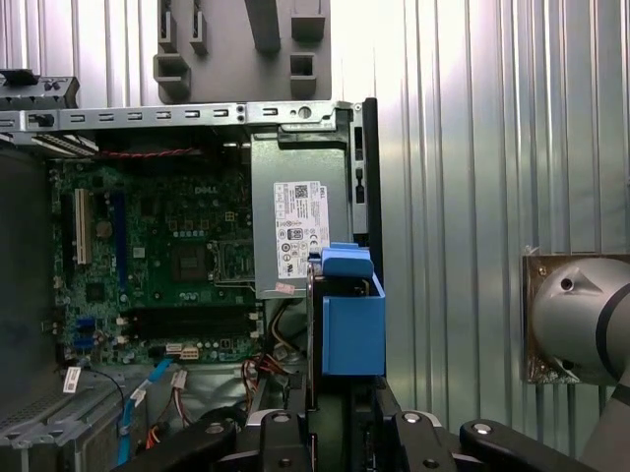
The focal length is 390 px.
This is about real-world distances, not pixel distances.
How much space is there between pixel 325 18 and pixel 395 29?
0.087 meters

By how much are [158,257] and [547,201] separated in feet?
1.567

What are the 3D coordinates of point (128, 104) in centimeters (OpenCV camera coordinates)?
(-22.7, -16.6, 46.9)

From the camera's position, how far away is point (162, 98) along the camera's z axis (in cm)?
46.4

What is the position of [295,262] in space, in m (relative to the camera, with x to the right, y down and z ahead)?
(-0.016, 0.017, 0.314)

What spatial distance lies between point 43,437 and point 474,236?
478 millimetres

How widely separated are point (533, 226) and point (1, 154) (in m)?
0.597

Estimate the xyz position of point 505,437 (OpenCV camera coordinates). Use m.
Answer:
(0.050, 0.052, 0.101)

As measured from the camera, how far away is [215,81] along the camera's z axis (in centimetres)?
46.3

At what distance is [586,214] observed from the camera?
0.485m

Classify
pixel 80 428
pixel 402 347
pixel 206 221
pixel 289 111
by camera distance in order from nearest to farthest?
pixel 289 111
pixel 80 428
pixel 206 221
pixel 402 347

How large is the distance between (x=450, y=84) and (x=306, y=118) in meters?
0.268

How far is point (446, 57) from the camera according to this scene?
1.571ft

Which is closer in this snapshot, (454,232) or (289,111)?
(289,111)

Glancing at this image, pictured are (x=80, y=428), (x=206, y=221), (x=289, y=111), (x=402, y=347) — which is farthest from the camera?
(x=402, y=347)

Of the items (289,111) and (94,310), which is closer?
(289,111)

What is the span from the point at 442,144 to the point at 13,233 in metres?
0.487

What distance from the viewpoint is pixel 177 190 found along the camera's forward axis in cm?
45.0

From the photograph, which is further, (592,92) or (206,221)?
(592,92)

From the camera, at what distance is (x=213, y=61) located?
0.463 metres

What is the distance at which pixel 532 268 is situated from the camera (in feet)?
1.552

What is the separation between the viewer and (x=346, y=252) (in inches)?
5.39

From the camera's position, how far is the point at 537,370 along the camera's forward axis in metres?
0.474
